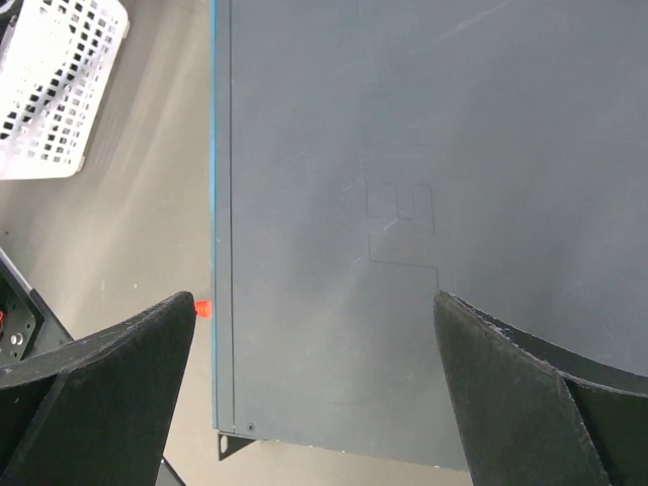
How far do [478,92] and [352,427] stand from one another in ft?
0.65

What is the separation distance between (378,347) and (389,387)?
2.2 cm

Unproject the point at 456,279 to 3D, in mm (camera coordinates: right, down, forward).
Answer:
(70, 18, 209)

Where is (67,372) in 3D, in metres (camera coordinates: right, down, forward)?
(-0.050, 0.024, 0.076)

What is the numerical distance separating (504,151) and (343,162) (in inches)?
3.60

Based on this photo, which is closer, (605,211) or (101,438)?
(101,438)

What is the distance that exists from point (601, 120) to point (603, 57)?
0.03 m

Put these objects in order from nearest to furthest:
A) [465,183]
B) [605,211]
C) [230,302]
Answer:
[605,211] → [465,183] → [230,302]

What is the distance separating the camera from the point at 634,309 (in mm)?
173

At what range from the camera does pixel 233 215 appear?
28.3cm

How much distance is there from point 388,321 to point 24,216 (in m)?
0.49

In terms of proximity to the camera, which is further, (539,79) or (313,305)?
(313,305)

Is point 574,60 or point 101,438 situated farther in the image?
point 574,60

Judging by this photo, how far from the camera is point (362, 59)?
0.805 ft

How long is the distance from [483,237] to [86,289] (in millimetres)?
402

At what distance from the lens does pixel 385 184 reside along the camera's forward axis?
232mm

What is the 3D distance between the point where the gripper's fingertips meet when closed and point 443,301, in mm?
47

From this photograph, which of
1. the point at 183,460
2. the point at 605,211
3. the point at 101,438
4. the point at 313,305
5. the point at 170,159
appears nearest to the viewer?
the point at 101,438

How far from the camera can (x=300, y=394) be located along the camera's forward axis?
245 mm

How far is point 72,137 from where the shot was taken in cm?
41.0

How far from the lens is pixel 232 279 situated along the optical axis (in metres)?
0.28

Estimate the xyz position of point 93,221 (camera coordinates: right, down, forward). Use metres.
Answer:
(-0.248, -0.027, 0.424)

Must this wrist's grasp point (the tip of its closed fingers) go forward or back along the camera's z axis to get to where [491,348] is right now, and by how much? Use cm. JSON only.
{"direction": "back", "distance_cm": 5.0}

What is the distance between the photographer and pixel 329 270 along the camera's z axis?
24.4 cm

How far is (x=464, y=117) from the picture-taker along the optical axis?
214 mm

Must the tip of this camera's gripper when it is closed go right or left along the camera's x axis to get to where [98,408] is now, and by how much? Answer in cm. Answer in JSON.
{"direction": "left", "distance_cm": 4.4}

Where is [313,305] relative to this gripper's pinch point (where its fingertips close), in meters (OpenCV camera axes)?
(-0.003, 0.016, 0.098)
